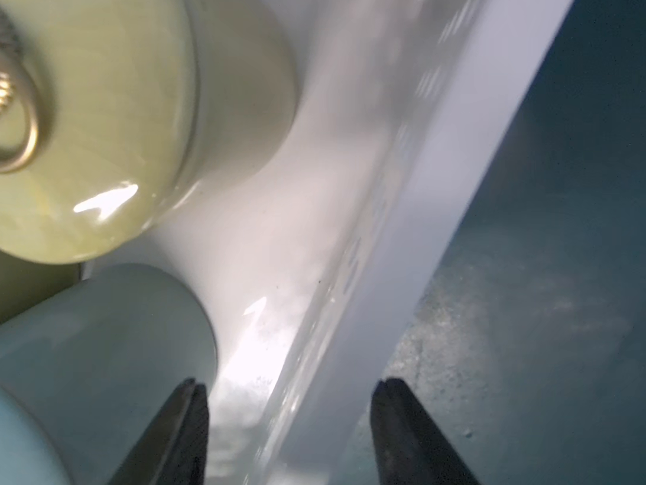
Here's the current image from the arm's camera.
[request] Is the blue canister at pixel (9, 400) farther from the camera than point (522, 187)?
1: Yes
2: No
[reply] 2
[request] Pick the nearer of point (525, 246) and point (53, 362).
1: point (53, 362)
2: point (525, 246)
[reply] 1
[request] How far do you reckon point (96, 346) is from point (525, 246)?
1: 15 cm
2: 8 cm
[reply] 1
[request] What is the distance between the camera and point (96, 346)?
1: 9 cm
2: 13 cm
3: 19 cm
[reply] 2
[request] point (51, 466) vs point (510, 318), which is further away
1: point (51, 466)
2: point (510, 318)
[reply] 2
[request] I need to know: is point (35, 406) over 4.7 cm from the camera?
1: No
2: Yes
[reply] 2
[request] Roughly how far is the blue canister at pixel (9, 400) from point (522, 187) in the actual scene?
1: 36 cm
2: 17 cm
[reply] 2
